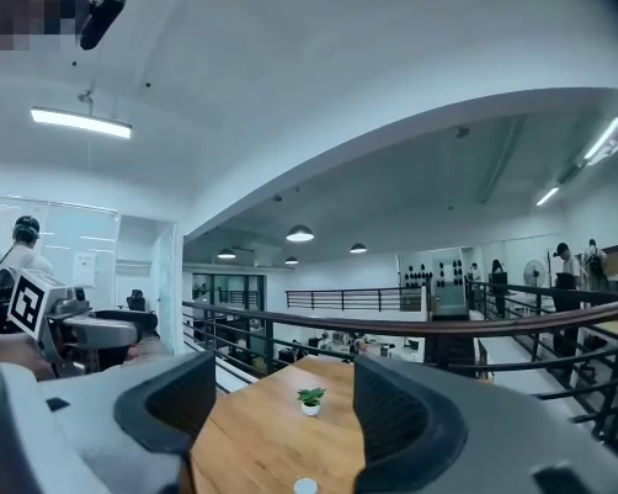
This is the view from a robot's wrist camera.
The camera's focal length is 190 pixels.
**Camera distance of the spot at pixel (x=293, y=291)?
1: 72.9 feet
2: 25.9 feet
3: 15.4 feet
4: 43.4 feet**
2

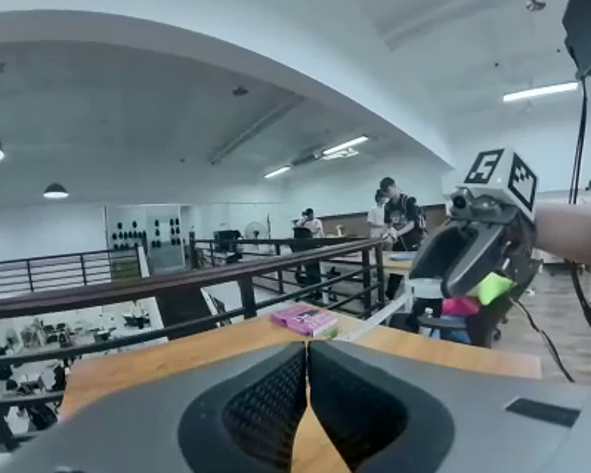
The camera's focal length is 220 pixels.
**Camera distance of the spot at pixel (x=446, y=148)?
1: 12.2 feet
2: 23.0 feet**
1

